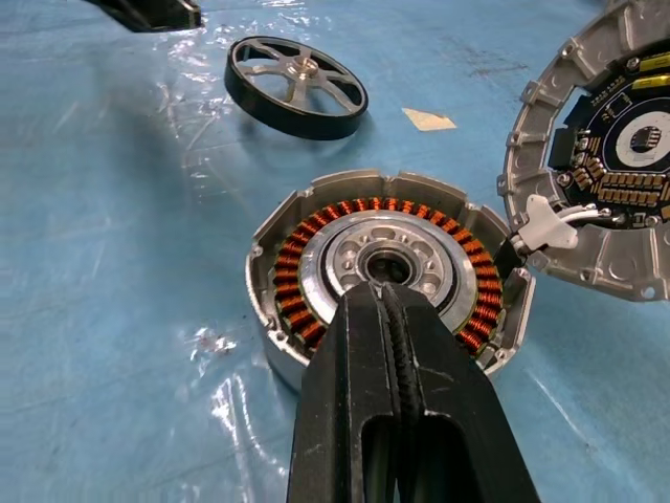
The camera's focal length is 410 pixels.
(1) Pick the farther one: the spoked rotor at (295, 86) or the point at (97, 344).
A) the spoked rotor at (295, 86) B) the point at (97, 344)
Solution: A
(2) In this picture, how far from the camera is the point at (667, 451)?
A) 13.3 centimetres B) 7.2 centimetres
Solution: A
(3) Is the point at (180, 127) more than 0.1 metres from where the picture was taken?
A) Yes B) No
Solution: A
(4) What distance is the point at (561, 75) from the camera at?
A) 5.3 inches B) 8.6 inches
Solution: A
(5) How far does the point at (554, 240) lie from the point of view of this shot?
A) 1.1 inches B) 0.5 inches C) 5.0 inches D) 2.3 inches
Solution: C
